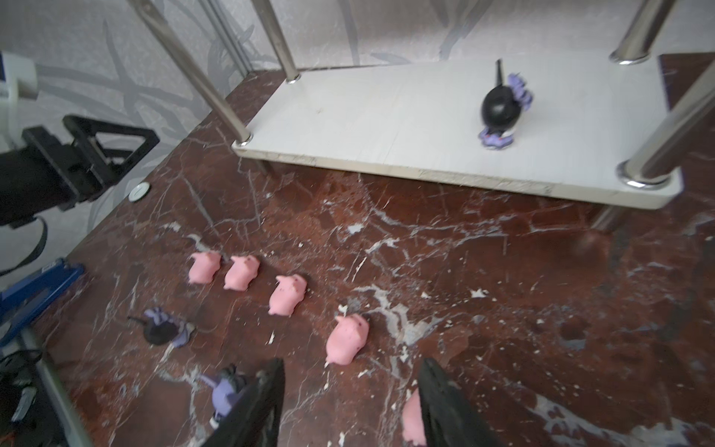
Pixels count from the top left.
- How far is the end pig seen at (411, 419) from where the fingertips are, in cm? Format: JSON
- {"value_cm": 14.2}
